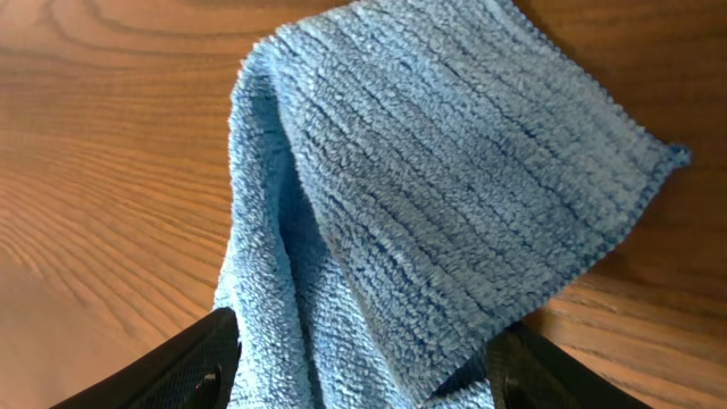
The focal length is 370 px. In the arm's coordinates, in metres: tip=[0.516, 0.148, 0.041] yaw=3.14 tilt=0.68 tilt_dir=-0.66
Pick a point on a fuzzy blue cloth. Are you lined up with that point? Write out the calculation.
Fuzzy blue cloth: at (450, 172)
Going straight down, the gripper lands at: (432, 293)
Offset right in the image ~ 0.015 m
Offset up in the image ~ 0.044 m
Image right, in the arm's axes = (cos(yaw), sin(yaw)) = (cos(3.14), sin(3.14)) = (-1.000, 0.002)
Image up, in the arm's axes = (-sin(yaw), cos(yaw)) = (-0.002, -1.000)
Move = offset right * image right + offset up * image up = 0.015 * (-1.000, 0.002) + 0.044 * (-0.002, -1.000) = (-0.015, -0.044) m
New position = tip + move = (0.516, 0.148) + (-0.015, -0.044) = (0.501, 0.104) m
Distance to move = sqrt((-0.015)**2 + (-0.044)**2) = 0.046 m
Lined up (within 0.02 m)? 0.046 >= 0.02, so no
